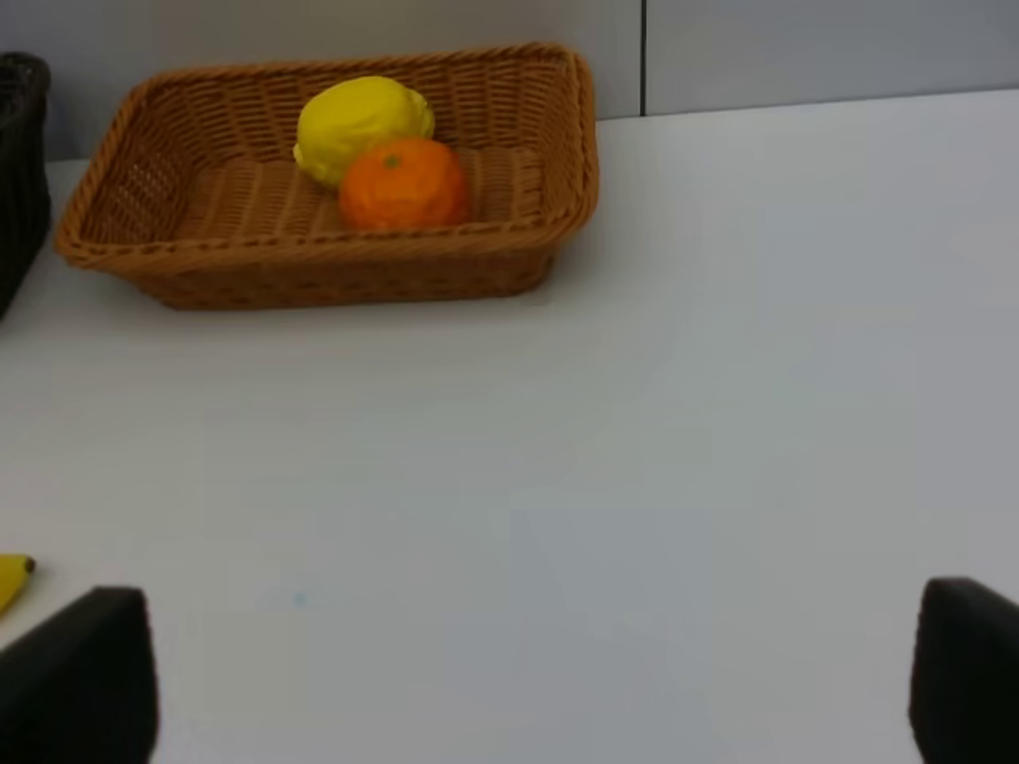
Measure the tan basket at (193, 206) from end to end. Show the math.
Physical size ≈ 29.7 cm
Edge pixels: (69, 204), (596, 163)
Size in the image = √((596 - 69)² + (204 - 163)²) = 529 px
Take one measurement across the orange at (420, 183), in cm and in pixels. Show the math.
Physical size ≈ 7.0 cm
Edge pixels: (343, 183), (467, 183)
Size in the image = 467 - 343 = 124 px
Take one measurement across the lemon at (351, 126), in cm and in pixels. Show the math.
Physical size ≈ 8.5 cm
Edge pixels: (295, 156), (418, 93)
Size in the image = √((418 - 295)² + (156 - 93)²) = 138 px
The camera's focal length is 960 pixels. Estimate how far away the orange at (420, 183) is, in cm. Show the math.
Depth = focal length × physical size / size in the image = 960 × 7.0 / 124 = 54.2 cm
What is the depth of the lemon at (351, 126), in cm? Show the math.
Depth = focal length × physical size / size in the image = 960 × 8.5 / 138 = 59.1 cm
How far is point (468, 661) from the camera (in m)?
0.409
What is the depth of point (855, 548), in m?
0.426
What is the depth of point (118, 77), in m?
0.656
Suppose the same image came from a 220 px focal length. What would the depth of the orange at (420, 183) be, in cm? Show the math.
Depth = focal length × physical size / size in the image = 220 × 7.0 / 124 = 12.4 cm
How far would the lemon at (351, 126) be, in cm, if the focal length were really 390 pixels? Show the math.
Depth = focal length × physical size / size in the image = 390 × 8.5 / 138 = 24.0 cm
